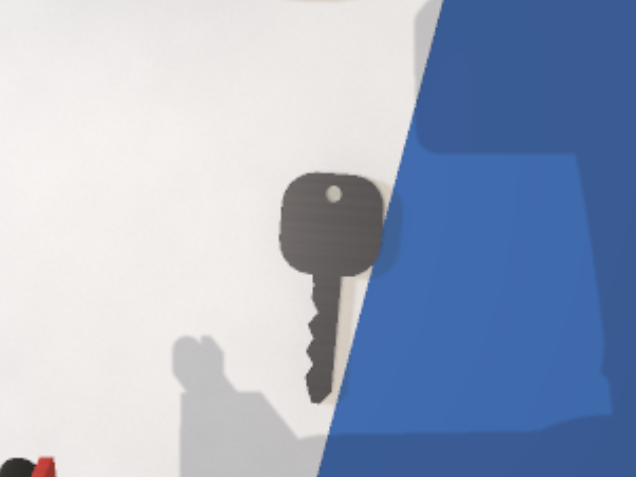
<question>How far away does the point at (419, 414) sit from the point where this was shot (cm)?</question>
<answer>23.1 cm</answer>
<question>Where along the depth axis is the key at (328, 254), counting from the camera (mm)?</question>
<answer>223 mm</answer>
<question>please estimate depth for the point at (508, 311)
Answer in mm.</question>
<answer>230 mm</answer>
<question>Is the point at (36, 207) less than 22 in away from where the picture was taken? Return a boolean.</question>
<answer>true</answer>
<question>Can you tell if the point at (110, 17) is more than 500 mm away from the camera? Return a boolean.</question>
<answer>false</answer>
